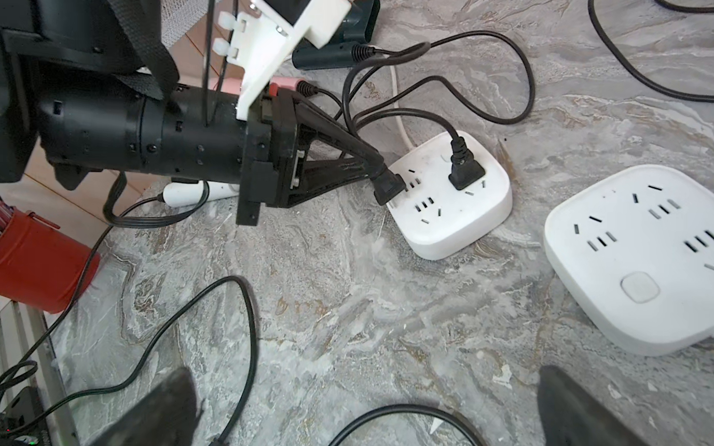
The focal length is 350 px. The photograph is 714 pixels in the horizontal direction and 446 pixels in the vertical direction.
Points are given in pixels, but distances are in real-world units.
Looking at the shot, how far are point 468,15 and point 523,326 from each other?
0.40m

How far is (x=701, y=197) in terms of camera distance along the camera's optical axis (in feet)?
0.69

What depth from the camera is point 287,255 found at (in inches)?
14.85

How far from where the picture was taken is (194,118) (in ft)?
0.67

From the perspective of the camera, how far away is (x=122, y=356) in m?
0.41

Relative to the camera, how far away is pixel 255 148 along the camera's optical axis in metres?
0.20

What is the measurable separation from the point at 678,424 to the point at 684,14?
13.59 inches

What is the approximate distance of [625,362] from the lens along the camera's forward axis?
214 mm

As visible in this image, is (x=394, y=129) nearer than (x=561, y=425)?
No

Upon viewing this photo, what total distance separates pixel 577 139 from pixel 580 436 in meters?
0.29

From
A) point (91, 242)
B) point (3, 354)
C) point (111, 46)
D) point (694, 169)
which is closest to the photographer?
point (111, 46)

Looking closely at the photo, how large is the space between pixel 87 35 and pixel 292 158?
11.4 centimetres

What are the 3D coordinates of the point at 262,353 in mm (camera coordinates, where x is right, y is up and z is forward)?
(-85, -108, 329)

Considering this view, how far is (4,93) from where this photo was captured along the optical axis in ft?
0.54

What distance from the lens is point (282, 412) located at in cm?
29.4

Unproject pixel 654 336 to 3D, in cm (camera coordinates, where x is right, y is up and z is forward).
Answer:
(16.4, -5.8, 19.1)

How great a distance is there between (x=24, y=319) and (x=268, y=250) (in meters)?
0.42

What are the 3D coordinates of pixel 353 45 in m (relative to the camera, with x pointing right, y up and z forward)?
(-0.005, 0.243, 0.490)

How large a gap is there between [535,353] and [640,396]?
0.184ft

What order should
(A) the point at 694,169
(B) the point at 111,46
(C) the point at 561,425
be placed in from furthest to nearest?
1. (A) the point at 694,169
2. (B) the point at 111,46
3. (C) the point at 561,425

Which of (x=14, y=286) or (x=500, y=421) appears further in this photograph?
(x=14, y=286)

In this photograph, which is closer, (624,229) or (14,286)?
(624,229)

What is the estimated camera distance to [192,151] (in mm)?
210
